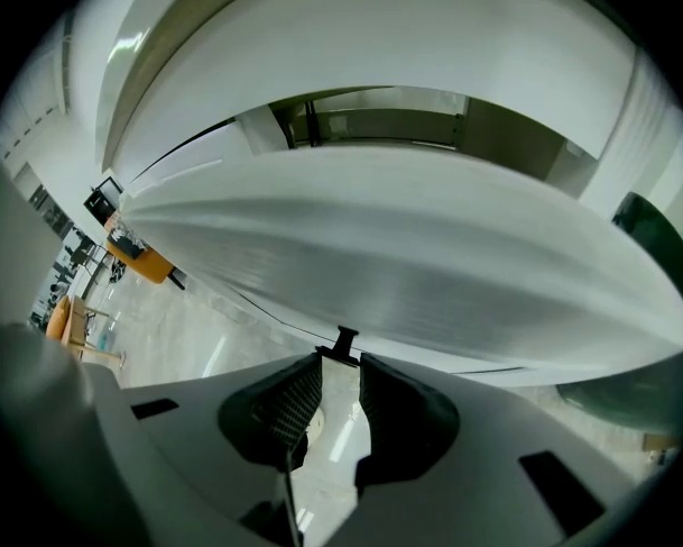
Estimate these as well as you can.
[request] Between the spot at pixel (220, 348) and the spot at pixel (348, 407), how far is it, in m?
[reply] 0.656 metres or so.
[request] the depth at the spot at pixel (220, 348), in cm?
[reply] That's 69.5 centimetres.
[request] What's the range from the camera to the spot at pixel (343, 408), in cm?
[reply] It's roughly 50.8 centimetres from the lens.
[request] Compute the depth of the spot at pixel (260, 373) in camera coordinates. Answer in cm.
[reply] That's 7.3 centimetres.
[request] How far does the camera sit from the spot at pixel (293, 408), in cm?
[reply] 7.7 centimetres.
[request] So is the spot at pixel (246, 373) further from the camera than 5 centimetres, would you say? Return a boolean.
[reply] true
